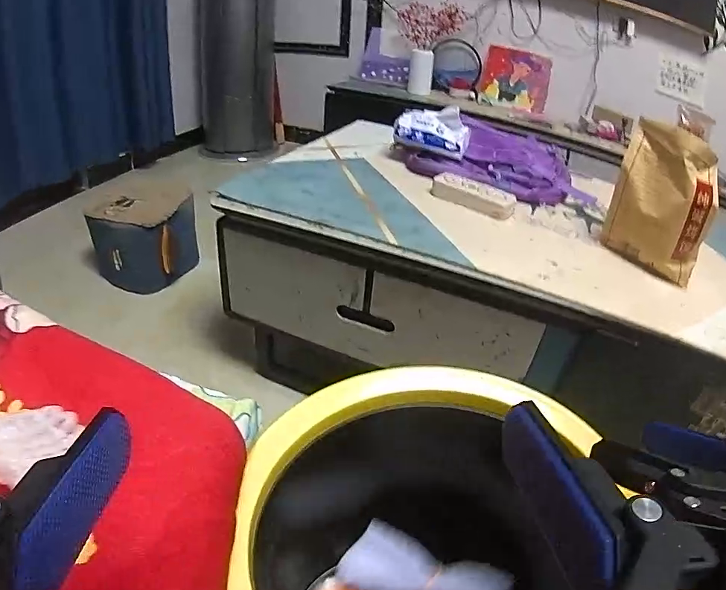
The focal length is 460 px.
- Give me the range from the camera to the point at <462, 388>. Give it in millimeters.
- 333 mm
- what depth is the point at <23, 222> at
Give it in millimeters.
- 1515 mm
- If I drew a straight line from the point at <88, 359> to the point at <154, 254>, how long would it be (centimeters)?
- 106 cm
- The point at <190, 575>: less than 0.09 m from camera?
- no
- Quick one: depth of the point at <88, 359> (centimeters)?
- 21 cm
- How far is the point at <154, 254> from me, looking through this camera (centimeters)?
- 117 cm
